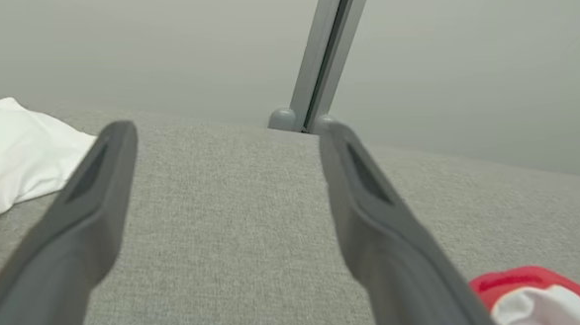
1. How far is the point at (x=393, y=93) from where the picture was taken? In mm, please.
761mm
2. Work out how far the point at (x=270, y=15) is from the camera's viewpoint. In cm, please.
66.7cm
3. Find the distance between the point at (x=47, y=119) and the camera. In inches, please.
14.0in
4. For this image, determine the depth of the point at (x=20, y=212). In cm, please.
27.3cm
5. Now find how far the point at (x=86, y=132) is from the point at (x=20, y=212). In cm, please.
10.8cm
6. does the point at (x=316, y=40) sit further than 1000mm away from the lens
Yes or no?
no
